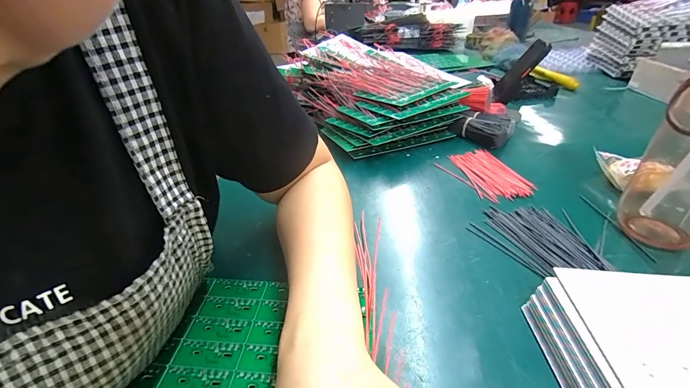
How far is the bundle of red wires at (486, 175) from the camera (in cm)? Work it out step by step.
Opposite edges: (447, 157), (536, 190)
Actual size ≈ 13.2 cm
Apparent size = √((536 − 447)² + (190 − 157)²) = 95 px
Focal length ≈ 330 px
Depth = focal length × actual size ÷ apparent size = 330 × 13.2 ÷ 95 = 45.9 cm
